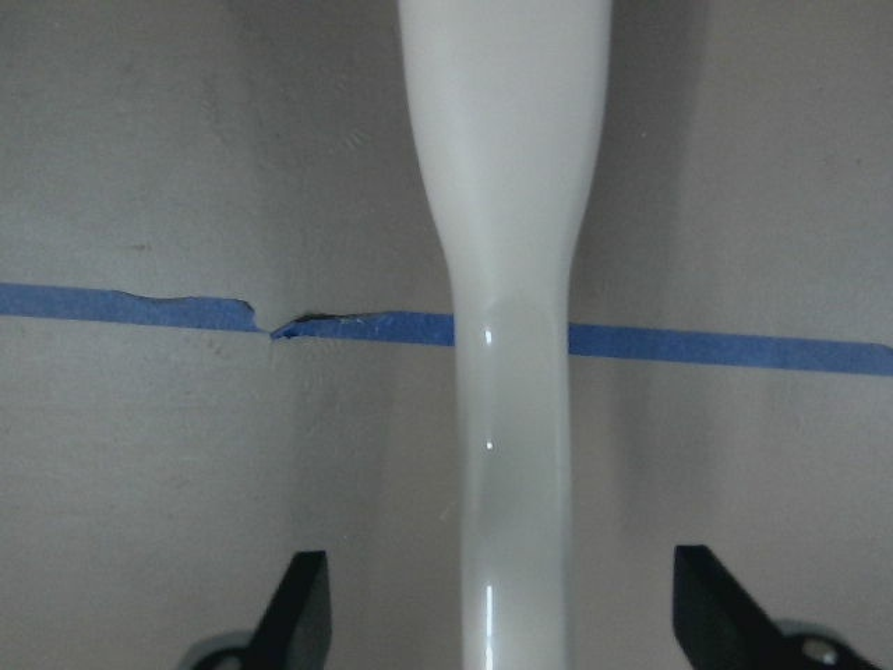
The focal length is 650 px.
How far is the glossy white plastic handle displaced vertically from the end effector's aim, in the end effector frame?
0.11 m up
